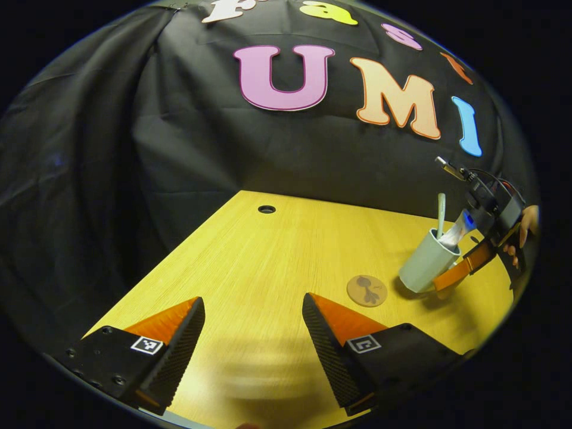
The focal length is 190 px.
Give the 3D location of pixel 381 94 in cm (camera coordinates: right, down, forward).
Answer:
(32.4, -42.3, 43.2)

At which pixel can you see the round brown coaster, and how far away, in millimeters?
(367,291), 293 millimeters

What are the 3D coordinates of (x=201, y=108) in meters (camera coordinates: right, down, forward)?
(-0.258, -0.401, 0.489)

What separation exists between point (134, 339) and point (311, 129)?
2.034 feet

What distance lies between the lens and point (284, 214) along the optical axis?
551 mm

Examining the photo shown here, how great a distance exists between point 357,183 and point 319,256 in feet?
1.186

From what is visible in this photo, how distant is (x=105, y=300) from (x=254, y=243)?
59.5 centimetres

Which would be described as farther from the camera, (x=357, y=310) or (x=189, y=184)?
(x=189, y=184)

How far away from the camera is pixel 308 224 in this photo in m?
0.507

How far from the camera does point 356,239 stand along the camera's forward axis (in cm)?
45.9

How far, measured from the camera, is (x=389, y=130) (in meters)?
0.497

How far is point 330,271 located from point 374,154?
0.450 m

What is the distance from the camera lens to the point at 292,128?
0.531 meters

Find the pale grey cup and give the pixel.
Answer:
(428, 263)

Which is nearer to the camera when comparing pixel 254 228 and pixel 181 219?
pixel 254 228

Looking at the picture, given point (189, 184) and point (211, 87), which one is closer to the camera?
point (211, 87)

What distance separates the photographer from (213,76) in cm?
42.8

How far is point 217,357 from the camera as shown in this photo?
158 mm

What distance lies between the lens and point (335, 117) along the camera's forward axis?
0.498 metres

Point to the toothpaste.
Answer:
(457, 232)
